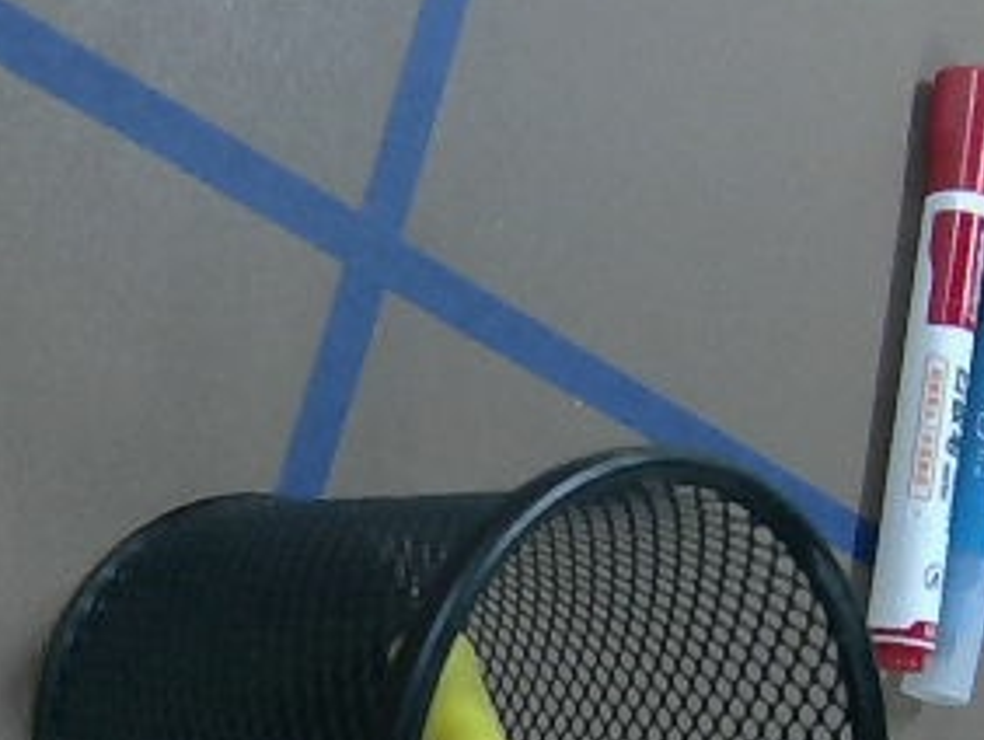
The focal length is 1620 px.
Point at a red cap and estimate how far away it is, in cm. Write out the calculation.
Location: (971, 92)
Edge pixels: (966, 68), (966, 186)
Apparent span = 186 − 68 = 118 px
Physical span ≈ 2.8 cm
Depth = focal length × physical span / apparent span = 1620 × 2.8 / 118 = 38.4 cm
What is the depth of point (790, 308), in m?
0.360
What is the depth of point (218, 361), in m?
0.275
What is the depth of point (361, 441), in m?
0.292
